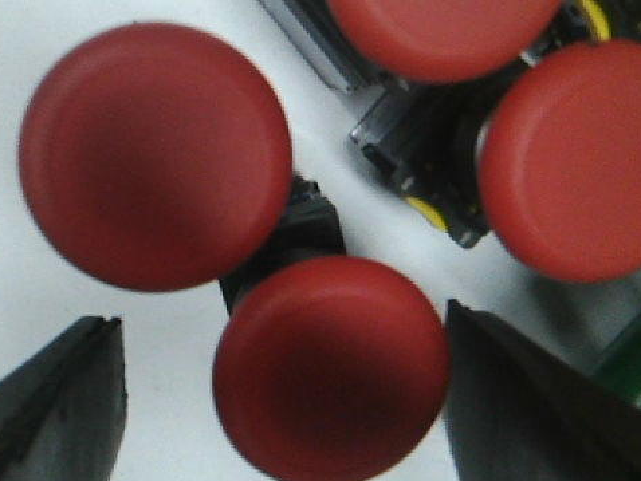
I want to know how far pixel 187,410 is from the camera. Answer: Approximately 18.1 cm
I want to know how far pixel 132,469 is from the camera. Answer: Approximately 18.1 cm
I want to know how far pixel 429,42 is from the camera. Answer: Approximately 9.4 cm
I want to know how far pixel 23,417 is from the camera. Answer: Approximately 8.1 cm
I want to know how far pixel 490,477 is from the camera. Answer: Approximately 10.7 cm
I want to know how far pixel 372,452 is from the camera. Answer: Approximately 10.8 cm
